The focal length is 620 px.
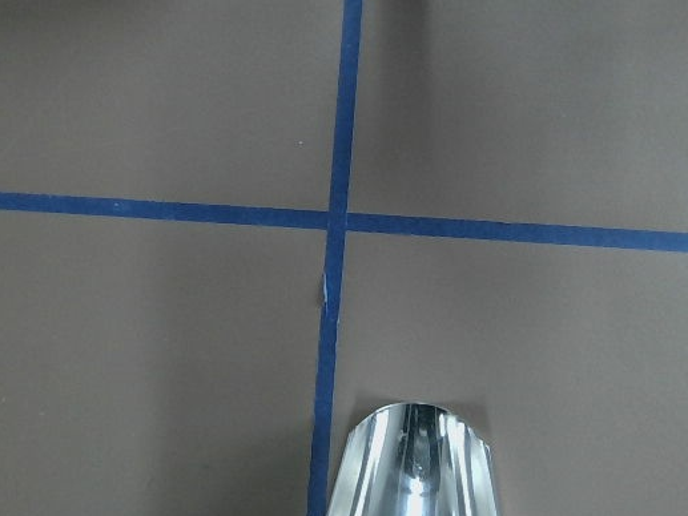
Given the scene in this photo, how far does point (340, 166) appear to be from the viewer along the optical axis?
335mm

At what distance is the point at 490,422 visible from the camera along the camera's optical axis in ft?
1.059

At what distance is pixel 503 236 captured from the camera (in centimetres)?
32.5

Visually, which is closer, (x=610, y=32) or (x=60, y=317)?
(x=610, y=32)

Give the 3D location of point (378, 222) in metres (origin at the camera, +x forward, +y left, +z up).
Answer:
(0.332, -0.019, 0.019)

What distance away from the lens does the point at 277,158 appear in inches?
13.34

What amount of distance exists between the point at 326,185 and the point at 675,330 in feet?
0.652

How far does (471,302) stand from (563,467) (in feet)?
0.325

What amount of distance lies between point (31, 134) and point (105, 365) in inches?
5.37

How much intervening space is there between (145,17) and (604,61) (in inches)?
9.87

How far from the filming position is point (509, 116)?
32.7cm

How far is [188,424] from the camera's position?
0.339 metres

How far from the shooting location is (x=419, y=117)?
33.2 centimetres

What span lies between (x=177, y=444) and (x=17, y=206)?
16.1cm

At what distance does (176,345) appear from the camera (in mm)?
341

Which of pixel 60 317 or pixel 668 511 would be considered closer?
pixel 668 511

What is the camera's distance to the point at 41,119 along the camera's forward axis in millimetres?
353

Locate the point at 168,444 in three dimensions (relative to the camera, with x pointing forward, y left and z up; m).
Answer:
(0.340, 0.097, -0.103)

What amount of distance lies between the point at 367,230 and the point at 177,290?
110 millimetres

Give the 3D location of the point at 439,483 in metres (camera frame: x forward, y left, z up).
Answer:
(0.306, -0.048, -0.114)

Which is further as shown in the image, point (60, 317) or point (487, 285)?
point (60, 317)
